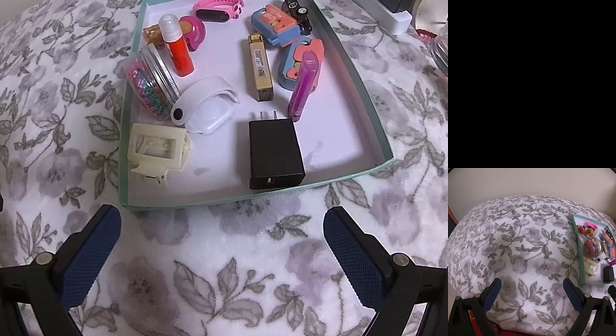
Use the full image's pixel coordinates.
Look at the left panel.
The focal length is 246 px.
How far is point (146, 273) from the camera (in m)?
0.178
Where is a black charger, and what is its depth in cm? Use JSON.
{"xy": [274, 153], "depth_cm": 18.4}
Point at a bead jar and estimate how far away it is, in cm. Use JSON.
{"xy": [150, 81], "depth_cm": 19.4}
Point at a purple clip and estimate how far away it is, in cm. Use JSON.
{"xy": [302, 83], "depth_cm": 17.1}
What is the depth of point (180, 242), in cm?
18.9
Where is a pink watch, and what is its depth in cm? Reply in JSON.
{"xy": [218, 10], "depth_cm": 28.8}
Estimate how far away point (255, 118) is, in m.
0.232
